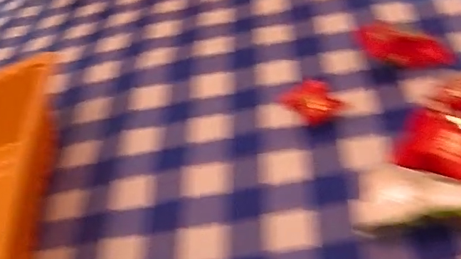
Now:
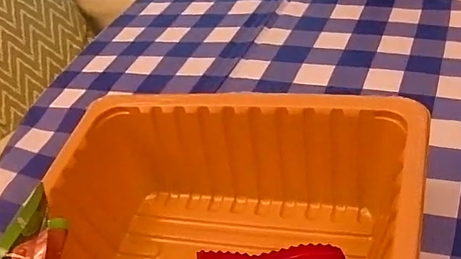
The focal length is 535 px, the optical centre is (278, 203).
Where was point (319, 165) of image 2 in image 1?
[13, 114]
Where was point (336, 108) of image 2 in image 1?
[9, 73]
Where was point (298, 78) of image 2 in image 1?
hidden
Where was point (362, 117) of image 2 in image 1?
[25, 72]
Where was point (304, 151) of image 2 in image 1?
[1, 108]
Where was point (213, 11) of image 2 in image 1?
out of view
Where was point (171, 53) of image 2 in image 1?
out of view
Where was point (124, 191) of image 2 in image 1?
out of view
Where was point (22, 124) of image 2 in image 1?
out of view
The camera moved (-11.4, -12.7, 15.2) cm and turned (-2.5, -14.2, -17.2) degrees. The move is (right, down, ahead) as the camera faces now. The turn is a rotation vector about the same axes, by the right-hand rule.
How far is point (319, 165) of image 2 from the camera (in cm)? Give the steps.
Same point in image 1: (13, 114)
Lens distortion: too large to triangulate
Depth by eye ≈ 31.5 cm
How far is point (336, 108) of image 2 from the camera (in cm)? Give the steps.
Same point in image 1: (9, 73)
Lens distortion: too large to triangulate
Depth by eye ≈ 29.3 cm
